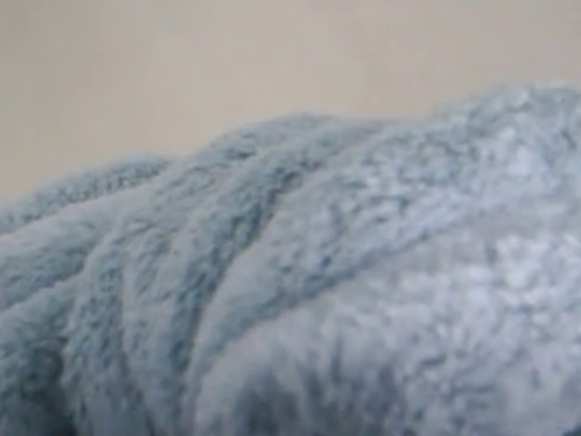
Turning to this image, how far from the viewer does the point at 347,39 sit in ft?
1.79

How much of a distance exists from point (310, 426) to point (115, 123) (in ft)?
1.53

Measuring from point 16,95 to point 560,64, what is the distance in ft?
1.12

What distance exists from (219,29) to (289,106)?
90 mm

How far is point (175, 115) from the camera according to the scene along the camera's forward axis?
53.5 cm

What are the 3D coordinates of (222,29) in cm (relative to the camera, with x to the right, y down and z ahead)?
(-4.5, -12.4, 57.3)

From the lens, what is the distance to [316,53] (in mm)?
543

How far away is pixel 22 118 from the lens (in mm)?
559

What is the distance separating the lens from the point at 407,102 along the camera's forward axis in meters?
0.51

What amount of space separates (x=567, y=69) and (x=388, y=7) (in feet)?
0.39

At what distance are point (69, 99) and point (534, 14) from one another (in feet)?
0.96

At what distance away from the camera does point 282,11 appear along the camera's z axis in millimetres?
571

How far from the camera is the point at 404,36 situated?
1.773 ft

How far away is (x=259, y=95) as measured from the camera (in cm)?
53.2

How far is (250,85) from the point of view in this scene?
53.9cm

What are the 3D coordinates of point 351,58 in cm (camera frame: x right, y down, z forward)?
(3.7, -9.7, 53.7)

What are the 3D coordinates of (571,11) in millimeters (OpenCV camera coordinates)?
(165, -122, 527)
